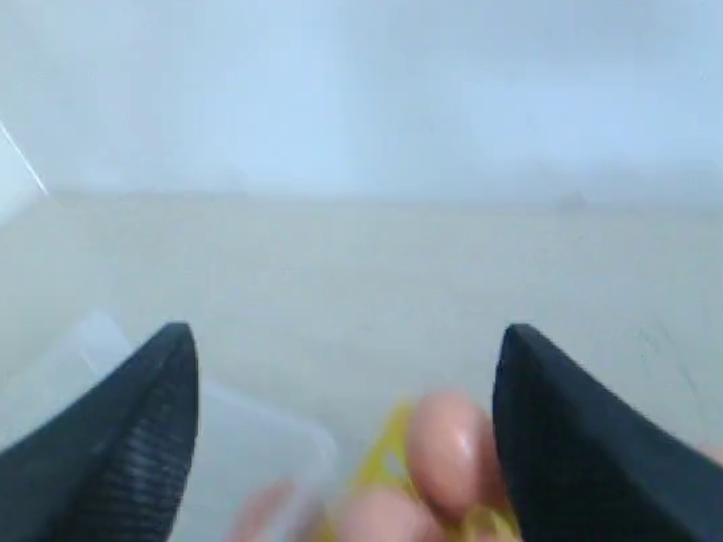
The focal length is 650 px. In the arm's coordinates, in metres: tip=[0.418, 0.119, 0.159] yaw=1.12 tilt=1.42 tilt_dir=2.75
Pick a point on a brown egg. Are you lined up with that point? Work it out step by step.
Brown egg: pixel (463, 431)
Spot straight below the gripper: below the picture
Gap right in the picture: about 0.005 m
Gap up in the picture: about 0.076 m
Picture right, in the arm's axes = (cos(yaw), sin(yaw)) = (cos(1.12), sin(1.12)) = (0.436, 0.900)
Picture up, in the arm's axes = (-sin(yaw), cos(yaw)) = (-0.900, 0.436)
Move = gap right * picture right + gap up * picture up = 0.005 * (0.436, 0.900) + 0.076 * (-0.900, 0.436) = (-0.066, 0.038) m
New position = tip + move = (0.418, 0.119) + (-0.066, 0.038) = (0.352, 0.157) m
Length of the move = sqrt((-0.066)^2 + 0.038^2) = 0.076 m
Lined up (within 0.02 m)? 0.076 >= 0.02, so no
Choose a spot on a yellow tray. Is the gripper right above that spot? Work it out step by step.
Yellow tray: pixel (484, 521)
Spot straight below the gripper: below the picture
Gap right in the picture: about 0.005 m
Gap up in the picture: about 0.039 m
Picture right, in the arm's axes = (cos(yaw), sin(yaw)) = (cos(1.12), sin(1.12)) = (0.436, 0.900)
Picture up, in the arm's axes = (-sin(yaw), cos(yaw)) = (-0.900, 0.436)
Move = gap right * picture right + gap up * picture up = 0.005 * (0.436, 0.900) + 0.039 * (-0.900, 0.436) = (-0.033, 0.022) m
New position = tip + move = (0.418, 0.119) + (-0.033, 0.022) = (0.385, 0.141) m
Length of the move = sqrt((-0.033)^2 + 0.022^2) = 0.040 m
Lined up (within 0.02 m)? 0.040 >= 0.02, so no
